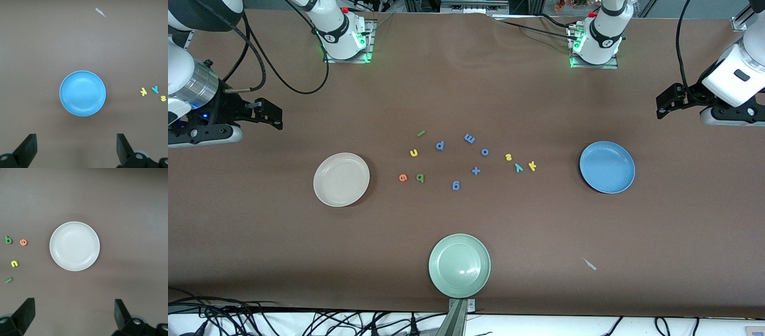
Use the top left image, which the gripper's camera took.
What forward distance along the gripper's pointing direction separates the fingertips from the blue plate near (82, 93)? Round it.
About 17 inches, forward only.
